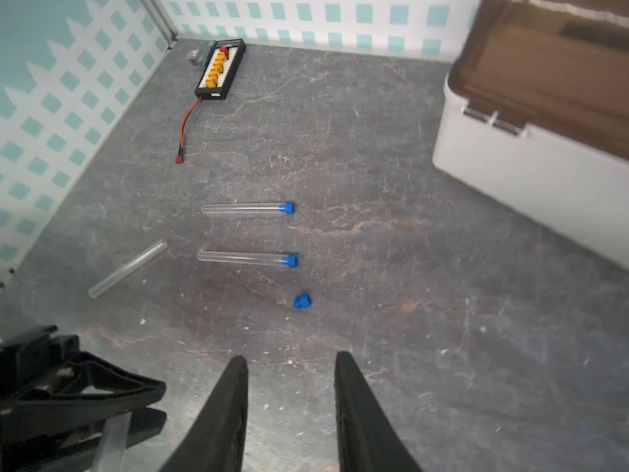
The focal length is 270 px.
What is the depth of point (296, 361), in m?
0.335
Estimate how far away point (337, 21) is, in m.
0.523
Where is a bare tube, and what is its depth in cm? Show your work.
Position in the image: (161, 245)
Endpoints: (89, 295), (164, 242)
Apparent size = √((164 - 89)² + (295 - 242)²) = 92 px
Real size ≈ 15.4 cm
Distance = focal length · real size / apparent size = 270 · 15.4 / 92 = 45.2 cm
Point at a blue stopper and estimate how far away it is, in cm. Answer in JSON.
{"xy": [303, 302], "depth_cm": 34.6}
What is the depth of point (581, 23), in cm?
18.4
